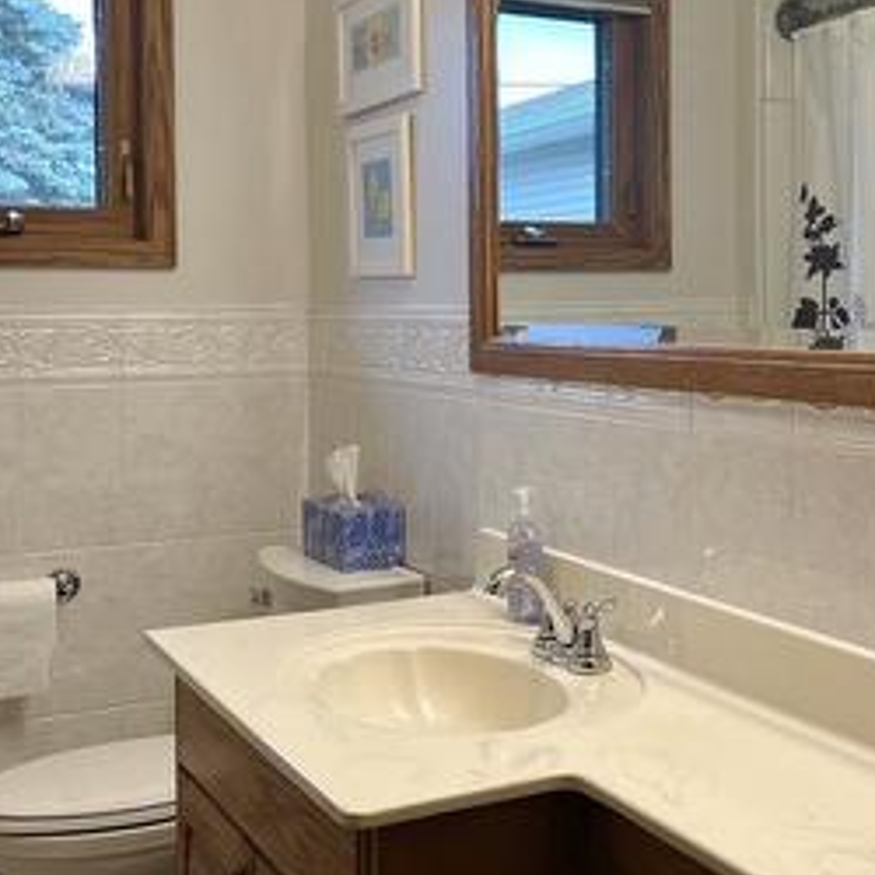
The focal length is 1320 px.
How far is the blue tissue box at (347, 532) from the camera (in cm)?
244.7
